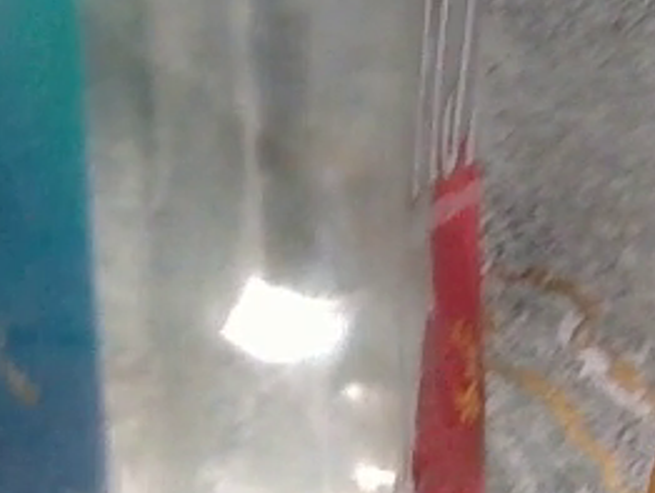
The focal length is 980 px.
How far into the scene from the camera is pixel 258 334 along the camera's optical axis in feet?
0.391

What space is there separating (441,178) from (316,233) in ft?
0.054

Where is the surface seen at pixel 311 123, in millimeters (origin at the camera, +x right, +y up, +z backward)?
(-2, 14, -115)

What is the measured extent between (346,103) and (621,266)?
38 mm

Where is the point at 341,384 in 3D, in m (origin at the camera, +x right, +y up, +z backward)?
(0.001, -0.016, -0.120)

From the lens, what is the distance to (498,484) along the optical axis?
0.129m

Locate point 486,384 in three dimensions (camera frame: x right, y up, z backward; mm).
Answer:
(19, -17, -127)

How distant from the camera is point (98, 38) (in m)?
0.114

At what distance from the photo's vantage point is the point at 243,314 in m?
0.119

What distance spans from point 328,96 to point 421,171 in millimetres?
14

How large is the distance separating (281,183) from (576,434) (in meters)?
0.047

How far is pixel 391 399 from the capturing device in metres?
0.120

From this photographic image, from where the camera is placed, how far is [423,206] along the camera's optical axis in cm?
11.8

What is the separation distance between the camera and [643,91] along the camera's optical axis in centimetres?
11.6

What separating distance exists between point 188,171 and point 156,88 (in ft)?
0.035

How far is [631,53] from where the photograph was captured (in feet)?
0.380

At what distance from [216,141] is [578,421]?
55mm

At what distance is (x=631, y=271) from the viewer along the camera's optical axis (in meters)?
0.120
